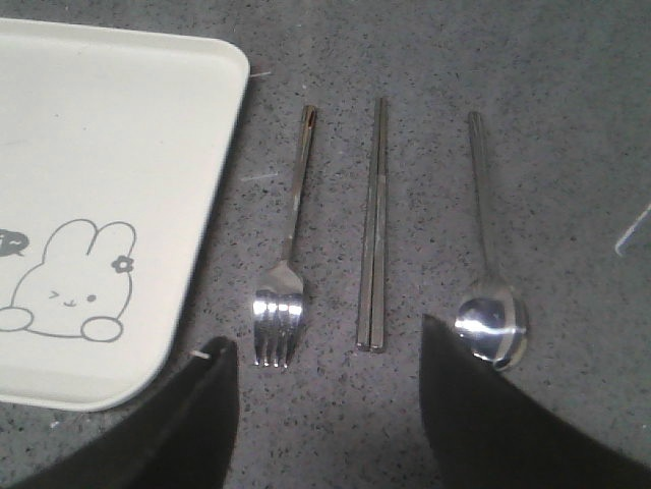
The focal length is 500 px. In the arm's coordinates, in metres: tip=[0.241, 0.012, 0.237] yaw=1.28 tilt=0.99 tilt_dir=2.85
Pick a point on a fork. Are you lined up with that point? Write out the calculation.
Fork: at (279, 294)
Where the gripper would land if lowered vertically: (338, 479)
Gap right in the image: about -0.030 m
Gap up in the image: about 0.088 m
Image right, in the arm's axes = (cos(yaw), sin(yaw)) = (cos(1.28), sin(1.28)) = (0.287, 0.958)
Image up, in the arm's axes = (-sin(yaw), cos(yaw)) = (-0.958, 0.287)
Move = gap right * image right + gap up * image up = -0.030 * (0.287, 0.958) + 0.088 * (-0.958, 0.287) = (-0.093, -0.003) m
New position = tip + move = (0.241, 0.012) + (-0.093, -0.003) = (0.148, 0.009) m
Length of the move = sqrt((-0.093)^2 + (-0.003)^2) = 0.093 m
Lined up (within 0.02 m)? 0.093 >= 0.02, so no
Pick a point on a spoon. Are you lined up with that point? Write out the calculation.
Spoon: at (491, 321)
Where the gripper would land if lowered vertically: (338, 479)
Gap right in the image: about 0.082 m
Gap up in the image: about 0.074 m
Image right, in the arm's axes = (cos(yaw), sin(yaw)) = (cos(1.28), sin(1.28)) = (0.287, 0.958)
Image up, in the arm's axes = (-sin(yaw), cos(yaw)) = (-0.958, 0.287)
Move = gap right * image right + gap up * image up = 0.082 * (0.287, 0.958) + 0.074 * (-0.958, 0.287) = (-0.047, 0.100) m
New position = tip + move = (0.241, 0.012) + (-0.047, 0.100) = (0.194, 0.112) m
Length of the move = sqrt((-0.047)^2 + 0.100^2) = 0.110 m
Lined up (within 0.02 m)? 0.110 >= 0.02, so no
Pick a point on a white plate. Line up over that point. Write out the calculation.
White plate: at (118, 117)
Where the gripper would land if lowered vertically: (338, 479)
Gap right in the image: about -0.141 m
Gap up in the image: about 0.219 m
Image right, in the arm's axes = (cos(yaw), sin(yaw)) = (cos(1.28), sin(1.28)) = (0.287, 0.958)
Image up, in the arm's axes = (-sin(yaw), cos(yaw)) = (-0.958, 0.287)
Move = gap right * image right + gap up * image up = -0.141 * (0.287, 0.958) + 0.219 * (-0.958, 0.287) = (-0.250, -0.072) m
New position = tip + move = (0.241, 0.012) + (-0.250, -0.072) = (-0.009, -0.060) m
Length of the move = sqrt((-0.250)^2 + (-0.072)^2) = 0.260 m
Lined up before moving (within 0.02 m)? 0.260 >= 0.02, so no
